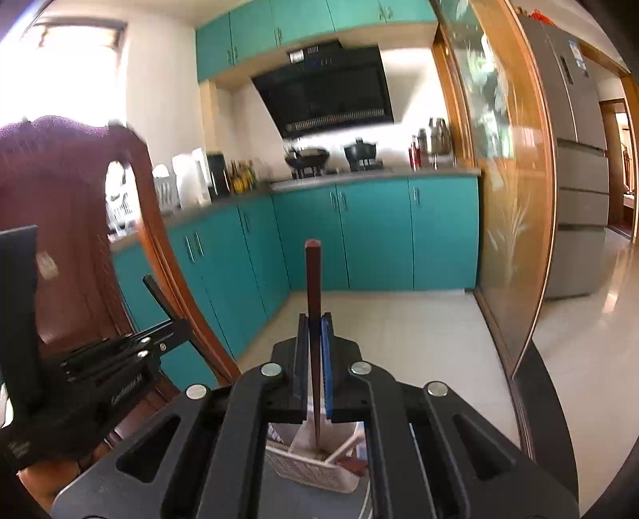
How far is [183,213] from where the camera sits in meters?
0.871

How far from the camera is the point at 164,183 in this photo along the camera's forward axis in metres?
0.829

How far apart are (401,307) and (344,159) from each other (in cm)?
115.2

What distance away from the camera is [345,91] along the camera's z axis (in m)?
1.406

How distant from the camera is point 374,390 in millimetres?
65

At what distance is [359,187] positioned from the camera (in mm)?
1362

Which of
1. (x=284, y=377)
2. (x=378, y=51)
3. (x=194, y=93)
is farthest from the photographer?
(x=194, y=93)

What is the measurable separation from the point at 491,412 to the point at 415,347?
520mm

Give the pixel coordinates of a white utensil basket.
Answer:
(315, 471)

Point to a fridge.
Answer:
(574, 179)

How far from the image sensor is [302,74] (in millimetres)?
1330

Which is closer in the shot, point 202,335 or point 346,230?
point 202,335

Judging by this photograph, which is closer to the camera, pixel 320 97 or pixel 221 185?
pixel 221 185

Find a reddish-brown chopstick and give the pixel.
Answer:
(313,287)

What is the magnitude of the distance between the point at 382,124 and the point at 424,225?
2.889ft

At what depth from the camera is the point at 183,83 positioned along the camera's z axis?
4.272 ft

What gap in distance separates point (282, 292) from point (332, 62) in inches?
63.08

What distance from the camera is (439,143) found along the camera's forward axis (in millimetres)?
1402

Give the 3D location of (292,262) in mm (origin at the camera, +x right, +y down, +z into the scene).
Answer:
(-159, 24, 1679)

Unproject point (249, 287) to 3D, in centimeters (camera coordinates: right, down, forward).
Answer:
(-35.9, 15.4, 128.6)
